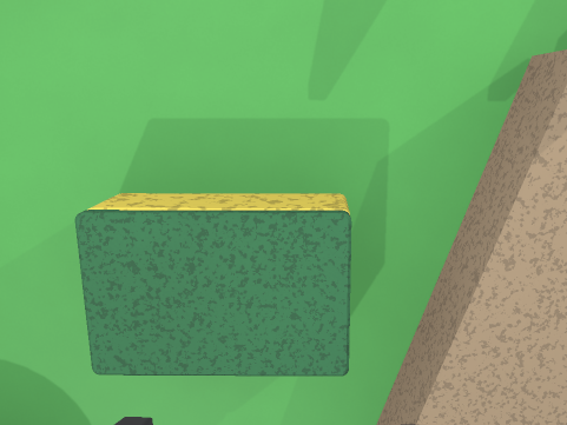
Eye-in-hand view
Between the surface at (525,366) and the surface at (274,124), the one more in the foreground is the surface at (525,366).
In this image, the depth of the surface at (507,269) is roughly 16.2cm.
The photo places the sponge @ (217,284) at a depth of 17.2cm.
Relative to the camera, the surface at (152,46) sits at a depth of 19.4cm.
